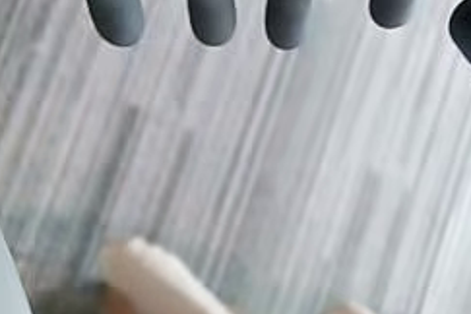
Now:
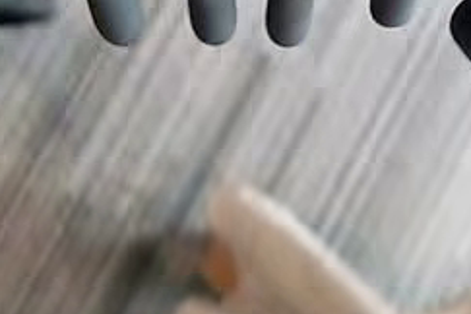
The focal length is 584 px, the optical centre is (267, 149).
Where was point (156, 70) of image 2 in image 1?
[28, 141]
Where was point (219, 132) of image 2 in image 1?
[100, 186]
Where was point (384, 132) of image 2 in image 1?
[250, 160]
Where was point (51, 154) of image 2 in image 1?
out of view
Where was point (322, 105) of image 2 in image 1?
[192, 145]
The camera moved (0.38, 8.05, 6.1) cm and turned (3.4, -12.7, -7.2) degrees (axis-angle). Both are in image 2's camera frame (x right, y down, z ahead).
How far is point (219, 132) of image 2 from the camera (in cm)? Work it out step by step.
Same point in image 1: (100, 186)
Lens distortion: small
With the camera's turn undone = (100, 186) rotated by (-3.4, 12.7, 7.2) degrees = (228, 206)
Shift in y = 206 - 132 = 74 px
Pixels from centre = 206 - 149 = 57 px
Depth = (focal length · move down - pixels from centre · move ahead) / shift = (584 · 8.05 - 57 · 6.1) / 74 = (4701.2 - 347.7) / 74 = 4353.5 / 74 = 58.8 cm
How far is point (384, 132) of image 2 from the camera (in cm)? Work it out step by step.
Same point in image 1: (250, 160)
Lens distortion: small
With the camera's turn undone = (250, 160) rotated by (-3.4, 12.7, 7.2) degrees = (377, 201)
Shift in y = 201 - 132 = 69 px
Pixels from centre = 201 - 149 = 52 px
Depth = (focal length · move down - pixels from centre · move ahead) / shift = (584 · 8.05 - 52 · 6.1) / 69 = (4701.2 - 317.2) / 69 = 4384 / 69 = 63.5 cm
